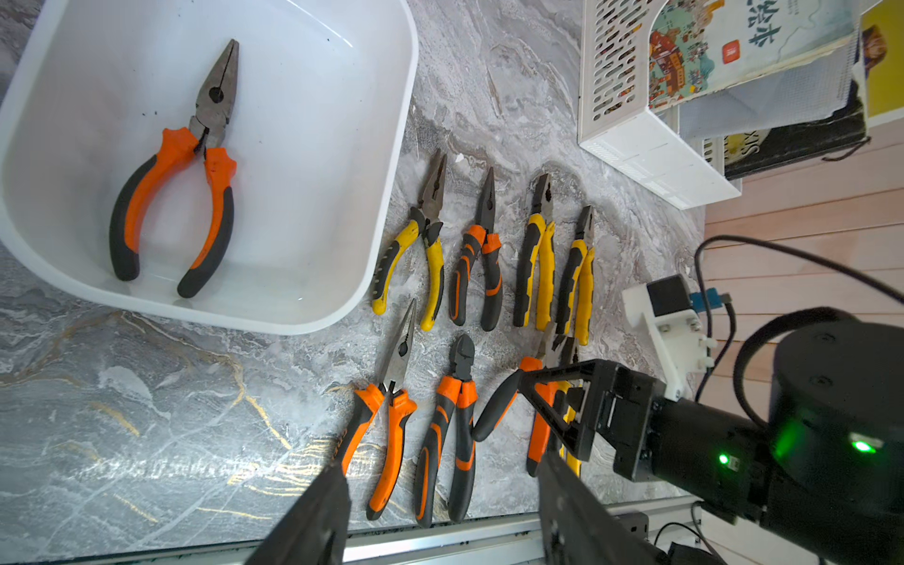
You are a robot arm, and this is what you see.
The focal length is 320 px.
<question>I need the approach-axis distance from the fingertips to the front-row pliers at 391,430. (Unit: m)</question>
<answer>About 0.121 metres.</answer>
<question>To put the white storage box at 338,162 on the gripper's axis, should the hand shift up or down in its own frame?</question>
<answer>Up.</answer>
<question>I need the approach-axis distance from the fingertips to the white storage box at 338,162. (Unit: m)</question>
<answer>About 0.213 metres.</answer>
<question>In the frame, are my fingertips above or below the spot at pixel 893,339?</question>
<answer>Below.</answer>
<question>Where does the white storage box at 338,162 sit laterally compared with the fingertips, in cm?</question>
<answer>Left by 8.6 centimetres.</answer>
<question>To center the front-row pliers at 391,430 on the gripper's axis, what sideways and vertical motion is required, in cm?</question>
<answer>Left by 4.3 centimetres, down by 12.6 centimetres.</answer>
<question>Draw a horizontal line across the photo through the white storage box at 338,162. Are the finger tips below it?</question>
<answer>Yes.</answer>
